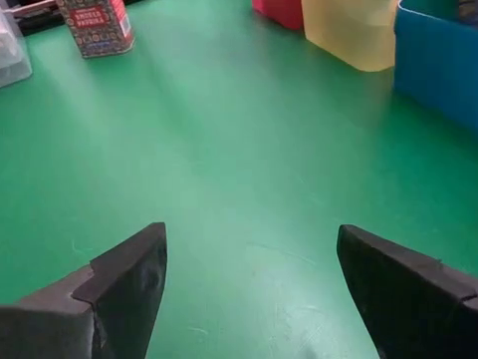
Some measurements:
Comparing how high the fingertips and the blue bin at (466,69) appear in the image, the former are lower.
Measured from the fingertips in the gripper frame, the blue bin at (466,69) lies 6 in to the right, 2 in up and 5 in forward.
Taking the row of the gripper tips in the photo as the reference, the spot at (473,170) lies above it.
